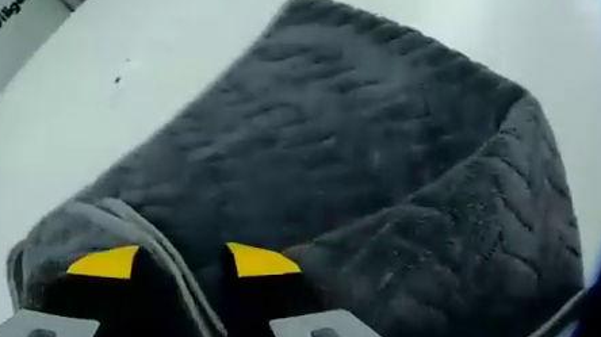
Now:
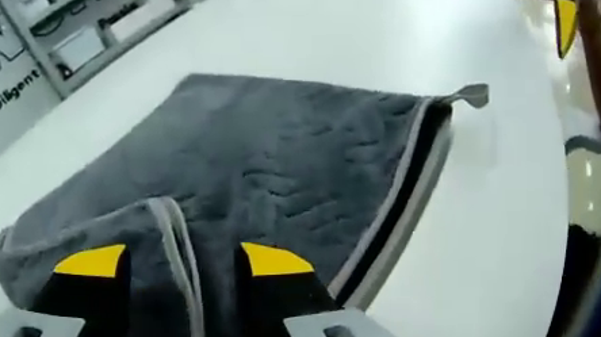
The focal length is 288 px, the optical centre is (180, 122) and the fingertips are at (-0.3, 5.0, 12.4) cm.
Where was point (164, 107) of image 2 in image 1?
[263, 48]
